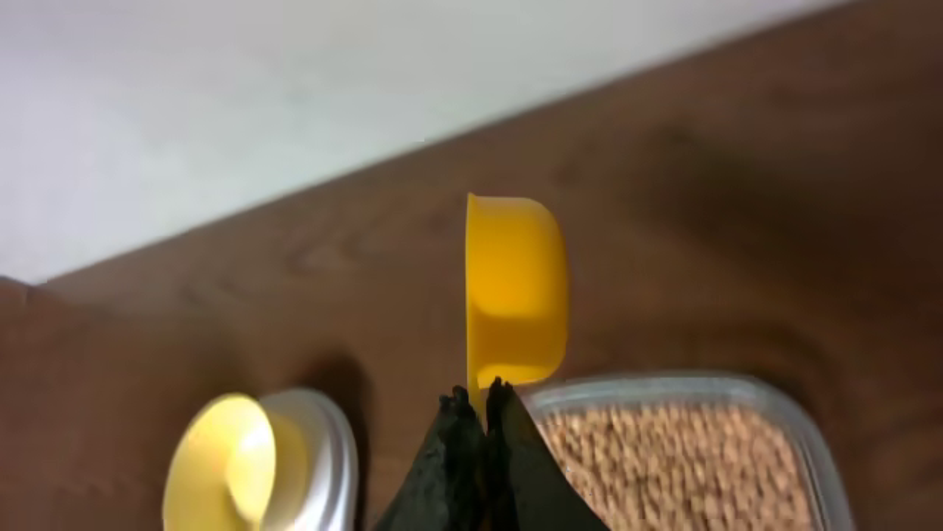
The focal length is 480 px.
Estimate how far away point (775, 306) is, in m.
0.30
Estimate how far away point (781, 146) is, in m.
0.34
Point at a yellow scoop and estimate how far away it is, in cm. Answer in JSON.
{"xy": [516, 255], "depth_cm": 10.6}
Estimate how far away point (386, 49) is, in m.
0.42
